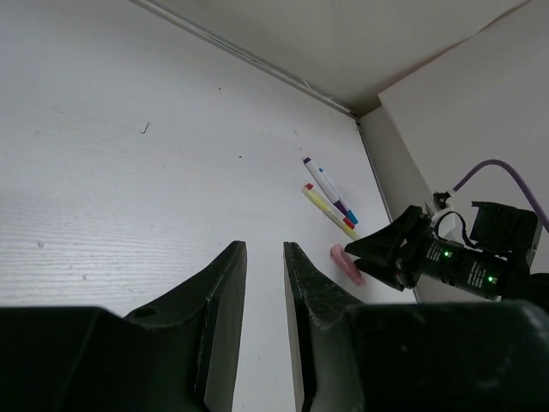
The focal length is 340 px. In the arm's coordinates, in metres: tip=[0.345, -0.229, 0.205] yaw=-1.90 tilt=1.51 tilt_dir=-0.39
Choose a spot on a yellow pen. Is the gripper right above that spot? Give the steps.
Yellow pen: at (310, 192)
Where the gripper would land: (104, 331)
Gap right in the picture ≈ 0.252 m
Gap up in the picture ≈ 0.261 m
Picture right, in the arm's axes = (cos(yaw), sin(yaw)) = (cos(-1.90), sin(-1.90)) = (-0.323, -0.946)
Picture up, in the arm's axes = (-sin(yaw), cos(yaw)) = (0.946, -0.323)
Move = gap right · picture right + gap up · picture up = 0.252 · (-0.323, -0.946) + 0.261 · (0.946, -0.323) = (0.166, -0.323) m
New position = tip + move = (0.345, -0.229) + (0.166, -0.323) = (0.511, -0.552) m
Length of the move = √(0.166² + (-0.323)²) = 0.363 m
Lined up (within 0.02 m)? 0.363 ≥ 0.02, so no
